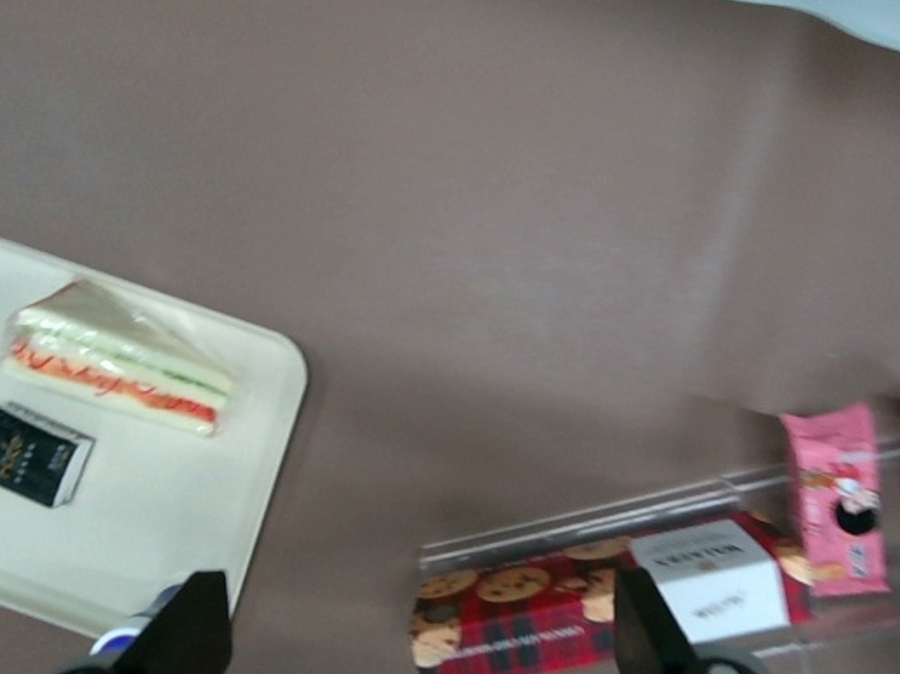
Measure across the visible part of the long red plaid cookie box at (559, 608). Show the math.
Real size: about 23.1 cm
Opposite edges: (411, 638), (801, 560)
Size in the image = sqrt((801 - 411)^2 + (638 - 560)^2) = 398 px
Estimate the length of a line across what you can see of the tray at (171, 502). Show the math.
Real size: about 26.9 cm
Opposite edges: (4, 604), (114, 279)
Size in the image = sqrt((114 - 4)^2 + (604 - 279)^2) = 343 px
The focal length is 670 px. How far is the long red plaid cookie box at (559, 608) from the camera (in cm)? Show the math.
Distance = focal length * real size / size in the image = 670 * 23.1 / 398 = 38.9 cm
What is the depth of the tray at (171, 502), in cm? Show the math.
Distance = focal length * real size / size in the image = 670 * 26.9 / 343 = 52.5 cm
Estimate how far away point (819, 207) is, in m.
0.49
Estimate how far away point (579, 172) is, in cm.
49.3
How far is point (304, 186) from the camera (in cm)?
50.1
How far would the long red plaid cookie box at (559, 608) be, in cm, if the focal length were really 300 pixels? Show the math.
Distance = focal length * real size / size in the image = 300 * 23.1 / 398 = 17.4 cm
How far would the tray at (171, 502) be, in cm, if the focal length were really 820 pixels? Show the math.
Distance = focal length * real size / size in the image = 820 * 26.9 / 343 = 64.3 cm
